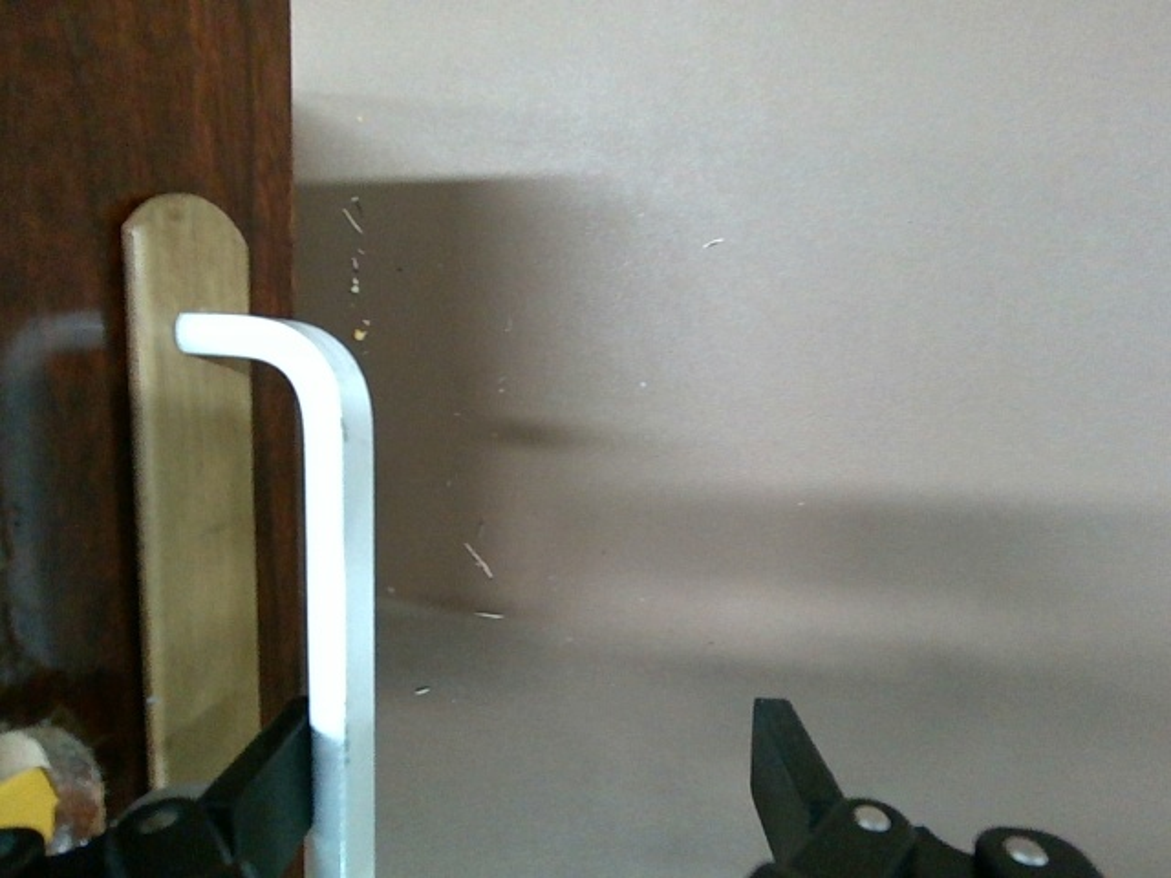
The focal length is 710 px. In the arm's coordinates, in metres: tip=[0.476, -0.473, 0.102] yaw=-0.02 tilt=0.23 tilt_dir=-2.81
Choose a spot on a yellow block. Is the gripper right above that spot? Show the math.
Yellow block: at (33, 809)
Going straight down, the gripper lands at: (626, 562)
Error right in the picture ~ -0.074 m
Error up in the picture ~ 0.010 m (measured parallel to the ground, though from here the point appears below the landing spot)
Picture right, in the arm's axes = (cos(yaw), sin(yaw)) = (cos(-0.02), sin(-0.02)) = (1.000, -0.020)
Picture up, in the arm's axes = (-sin(yaw), cos(yaw)) = (0.020, 1.000)
Move = error right * picture right + error up * picture up = -0.074 * (1.000, -0.020) + 0.010 * (0.020, 1.000) = (-0.074, 0.011) m
New position = tip + move = (0.476, -0.473) + (-0.074, 0.011) = (0.402, -0.462) m
Distance to move = sqrt((-0.074)**2 + 0.011**2) = 0.075 m
Lined up (within 0.02 m)? 0.075 >= 0.02, so no
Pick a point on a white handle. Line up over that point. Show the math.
White handle: at (319, 366)
Going straight down, the gripper lands at: (626, 562)
Error right in the picture ~ -0.030 m
Error up in the picture ~ 0.082 m
Picture right, in the arm's axes = (cos(yaw), sin(yaw)) = (cos(-0.02), sin(-0.02)) = (1.000, -0.020)
Picture up, in the arm's axes = (-sin(yaw), cos(yaw)) = (0.020, 1.000)
Move = error right * picture right + error up * picture up = -0.030 * (1.000, -0.020) + 0.082 * (0.020, 1.000) = (-0.028, 0.083) m
New position = tip + move = (0.476, -0.473) + (-0.028, 0.083) = (0.448, -0.390) m
Distance to move = sqrt((-0.028)**2 + 0.083**2) = 0.088 m
Lined up already (within 0.02 m)? 0.088 >= 0.02, so no
